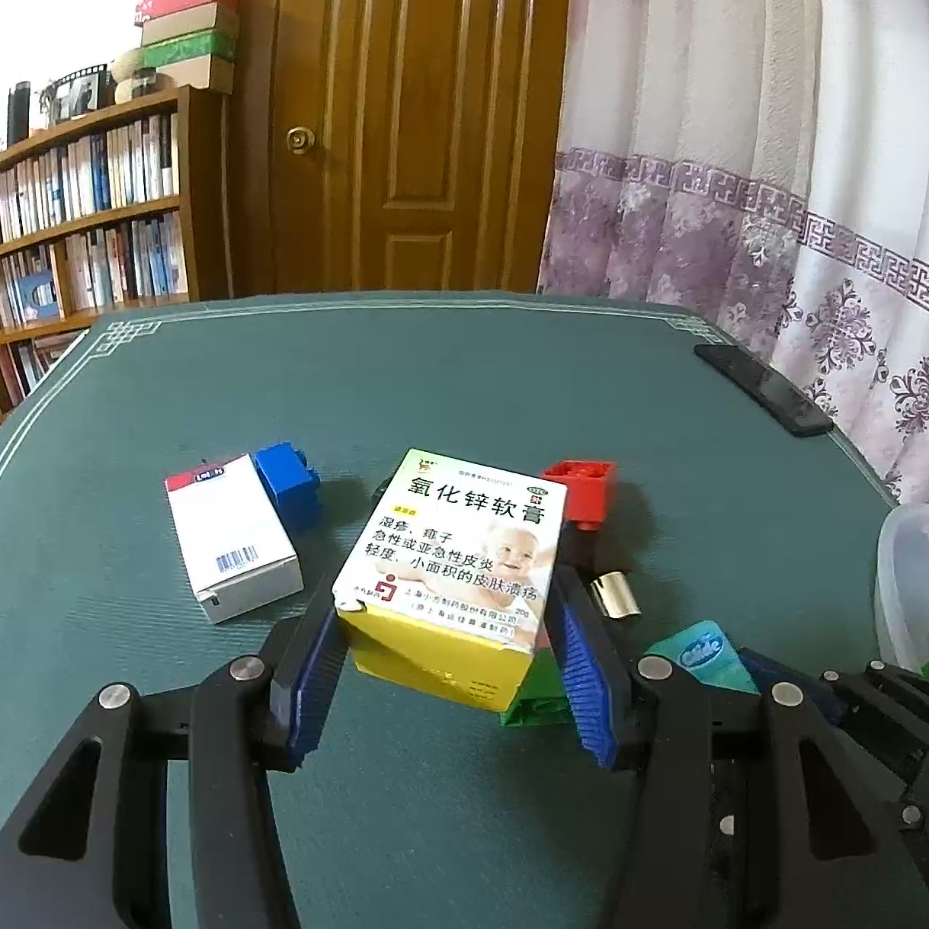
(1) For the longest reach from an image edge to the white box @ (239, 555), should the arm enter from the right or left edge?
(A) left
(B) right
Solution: (B) right
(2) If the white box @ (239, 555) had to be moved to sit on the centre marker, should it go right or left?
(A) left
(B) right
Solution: (B) right
